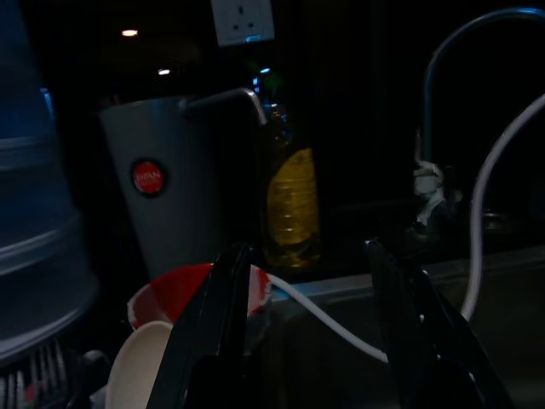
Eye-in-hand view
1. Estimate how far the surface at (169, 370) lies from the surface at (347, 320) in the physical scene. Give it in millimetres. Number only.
433
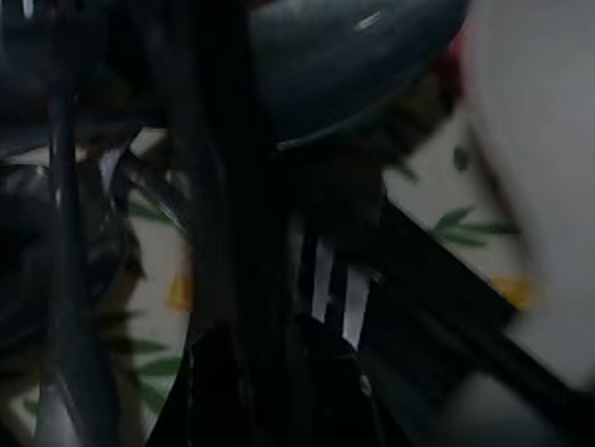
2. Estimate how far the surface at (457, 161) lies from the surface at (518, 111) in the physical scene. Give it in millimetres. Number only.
48
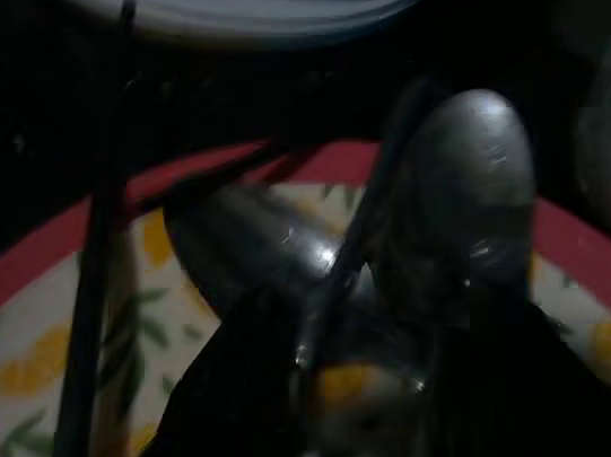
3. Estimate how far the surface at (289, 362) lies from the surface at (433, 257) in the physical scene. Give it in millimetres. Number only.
45
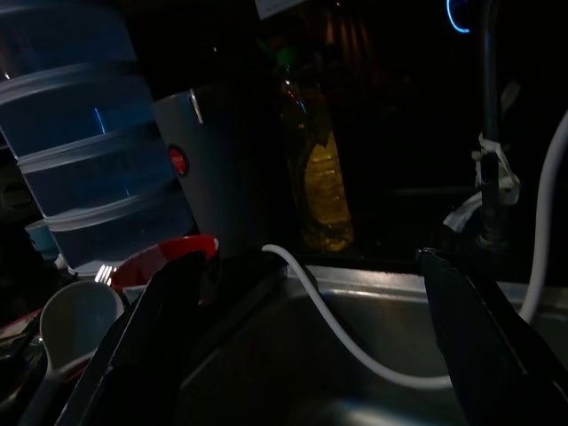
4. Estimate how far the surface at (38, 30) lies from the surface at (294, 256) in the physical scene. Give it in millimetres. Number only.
493
